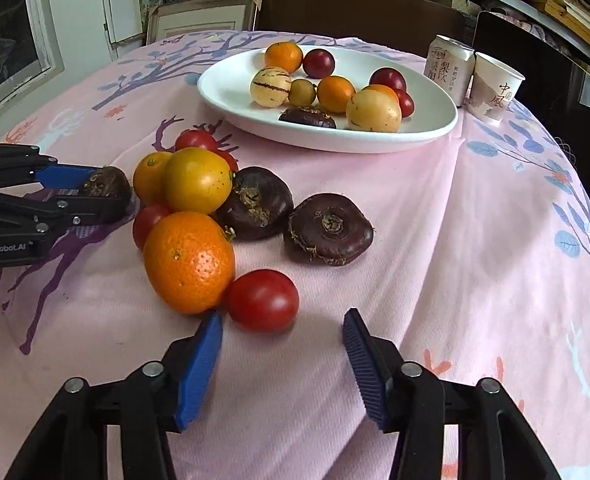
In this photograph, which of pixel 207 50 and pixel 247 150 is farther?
pixel 207 50

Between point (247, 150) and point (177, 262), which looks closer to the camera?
point (177, 262)

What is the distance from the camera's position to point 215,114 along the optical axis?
249mm

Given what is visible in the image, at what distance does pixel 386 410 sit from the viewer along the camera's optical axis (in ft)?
0.21

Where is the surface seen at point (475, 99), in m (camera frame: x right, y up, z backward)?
(0.237, 0.183, -0.278)

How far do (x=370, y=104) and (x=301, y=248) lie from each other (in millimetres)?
125

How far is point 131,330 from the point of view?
11.9cm

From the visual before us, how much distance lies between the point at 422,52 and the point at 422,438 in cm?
118.5

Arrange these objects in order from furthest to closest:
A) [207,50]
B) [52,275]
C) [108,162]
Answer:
1. [207,50]
2. [108,162]
3. [52,275]

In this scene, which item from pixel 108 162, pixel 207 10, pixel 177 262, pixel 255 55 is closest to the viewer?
pixel 177 262

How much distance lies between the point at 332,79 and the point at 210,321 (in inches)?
8.69

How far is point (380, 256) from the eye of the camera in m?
0.15

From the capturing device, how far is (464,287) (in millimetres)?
137

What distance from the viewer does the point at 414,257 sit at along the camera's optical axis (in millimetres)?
152

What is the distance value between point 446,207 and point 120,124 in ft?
1.05

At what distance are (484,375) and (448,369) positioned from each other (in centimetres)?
2.4

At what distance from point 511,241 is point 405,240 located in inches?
3.47

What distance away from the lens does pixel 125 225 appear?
0.16 meters

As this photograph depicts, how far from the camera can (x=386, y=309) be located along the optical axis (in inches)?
5.19

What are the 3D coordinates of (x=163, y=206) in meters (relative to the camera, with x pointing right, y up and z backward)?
(-0.070, 0.018, -0.139)

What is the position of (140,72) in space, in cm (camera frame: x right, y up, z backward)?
(-25.7, 28.4, -36.2)

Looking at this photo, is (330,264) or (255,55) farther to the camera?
(255,55)

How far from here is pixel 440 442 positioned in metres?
0.05
